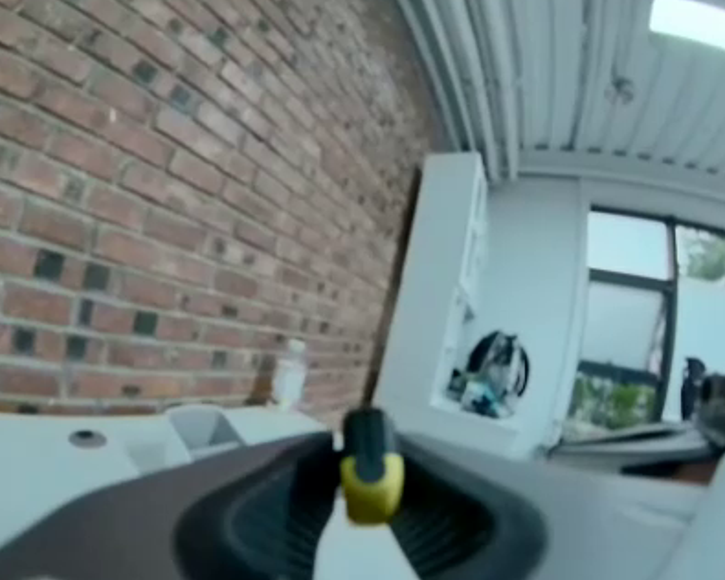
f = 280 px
[request] If you stretched a string from the surface at (426,142) straight to the surface at (296,356), how long would it be, in millimeters? No need to be exact.
[reply] roughly 1363 mm
[request] If you stretched a string from the surface at (481,404) straight to the surface at (452,206), how long would it be, in millimeters? No need to be exact.
[reply] roughly 856 mm
[request] If you stretched a string from the surface at (351,89) straight to the surface at (338,127), how long would it be, in millimeters? No need to be exact.
[reply] roughly 169 mm
[request] The surface at (452,206) is further than the surface at (318,254) by how much, in millimeters? No need to be exact.
[reply] roughly 384 mm
[request] please estimate depth for the surface at (338,127)
I need it in millimeters. No need to be exact.
[reply] roughly 778 mm
[request] How much further away from here is the surface at (426,142) than the surface at (481,404), in millimeters? No need to be exact.
[reply] roughly 384 mm
[request] In terms of distance from the camera, does the surface at (296,356) exceed the surface at (351,89)? Answer yes or no.
[reply] no
